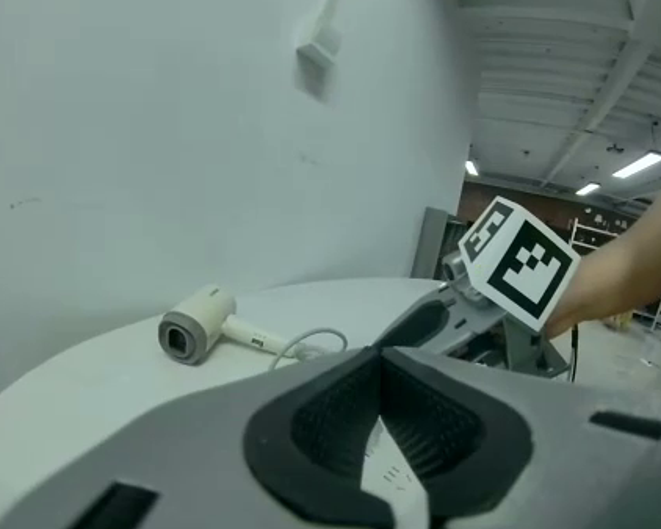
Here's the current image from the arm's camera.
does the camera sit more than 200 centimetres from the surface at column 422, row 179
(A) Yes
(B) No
(B) No

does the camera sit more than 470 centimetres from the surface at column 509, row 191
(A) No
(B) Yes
(A) No

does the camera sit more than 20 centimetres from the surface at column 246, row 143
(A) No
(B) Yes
(B) Yes

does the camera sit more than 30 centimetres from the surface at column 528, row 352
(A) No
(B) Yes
(A) No

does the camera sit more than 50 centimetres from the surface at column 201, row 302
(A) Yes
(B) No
(B) No

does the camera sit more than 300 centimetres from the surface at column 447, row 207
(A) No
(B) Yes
(A) No

